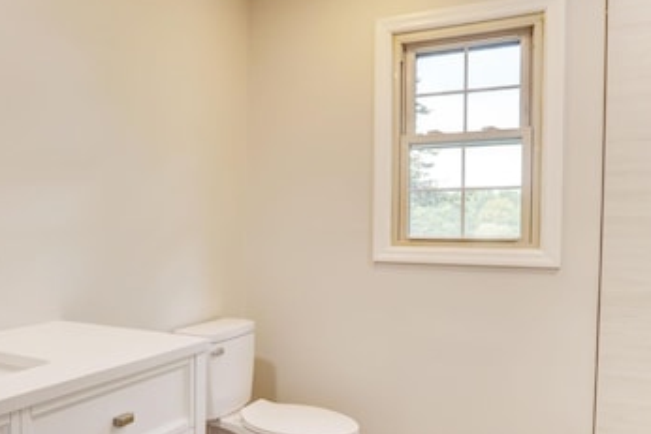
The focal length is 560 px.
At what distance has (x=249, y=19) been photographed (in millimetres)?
2871

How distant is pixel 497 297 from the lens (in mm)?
2432

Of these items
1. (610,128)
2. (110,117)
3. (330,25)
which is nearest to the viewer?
(110,117)

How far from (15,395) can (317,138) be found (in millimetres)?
2012

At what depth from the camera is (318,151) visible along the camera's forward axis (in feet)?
8.92

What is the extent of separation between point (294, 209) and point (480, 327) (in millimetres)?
997

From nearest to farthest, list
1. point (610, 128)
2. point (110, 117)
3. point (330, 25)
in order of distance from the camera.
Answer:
point (110, 117), point (610, 128), point (330, 25)

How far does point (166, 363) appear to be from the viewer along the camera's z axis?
1294 millimetres

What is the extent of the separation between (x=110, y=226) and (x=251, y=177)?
1.02 meters

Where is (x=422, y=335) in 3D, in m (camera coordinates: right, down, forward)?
(0.41, 0.53, 2.53)

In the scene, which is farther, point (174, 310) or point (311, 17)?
point (311, 17)

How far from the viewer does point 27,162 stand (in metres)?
1.60

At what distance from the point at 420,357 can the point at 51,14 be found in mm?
1975

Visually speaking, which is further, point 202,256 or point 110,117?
point 202,256

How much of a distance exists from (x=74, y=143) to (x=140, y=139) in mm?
329

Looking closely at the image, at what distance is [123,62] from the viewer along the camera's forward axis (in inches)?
78.7

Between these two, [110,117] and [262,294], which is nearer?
[110,117]

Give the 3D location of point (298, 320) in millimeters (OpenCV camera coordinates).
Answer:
(-145, 512, 2730)

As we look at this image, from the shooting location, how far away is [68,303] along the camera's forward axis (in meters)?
1.73

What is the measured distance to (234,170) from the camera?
2.73 m

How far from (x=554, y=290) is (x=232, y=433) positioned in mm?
1424

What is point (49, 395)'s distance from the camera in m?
0.96

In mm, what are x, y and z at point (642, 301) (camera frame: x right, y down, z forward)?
(1152, 323, 2245)
